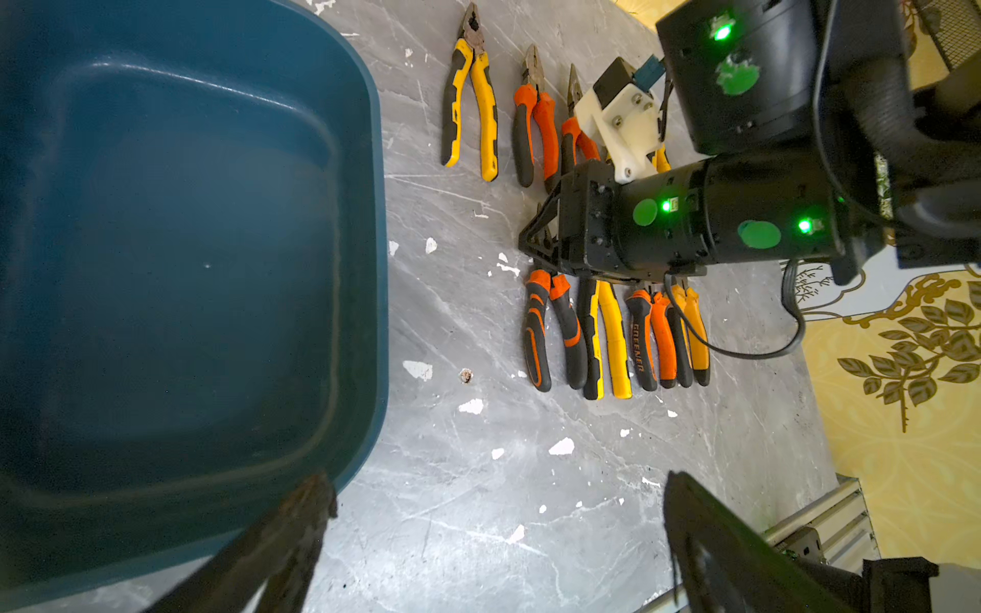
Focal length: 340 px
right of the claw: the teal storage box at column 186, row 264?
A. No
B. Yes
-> A
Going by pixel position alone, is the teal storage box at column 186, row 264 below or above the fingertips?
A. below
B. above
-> B
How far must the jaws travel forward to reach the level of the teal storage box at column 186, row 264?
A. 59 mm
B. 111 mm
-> B
